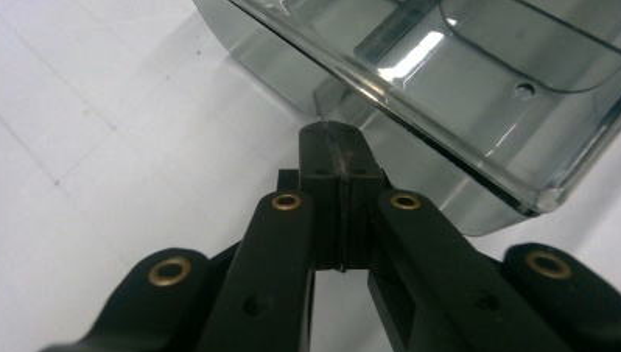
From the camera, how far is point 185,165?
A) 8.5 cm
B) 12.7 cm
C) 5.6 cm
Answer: B)
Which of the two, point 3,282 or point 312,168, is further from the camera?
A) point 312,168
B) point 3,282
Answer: B)
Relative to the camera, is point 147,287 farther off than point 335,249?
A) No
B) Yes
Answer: A)
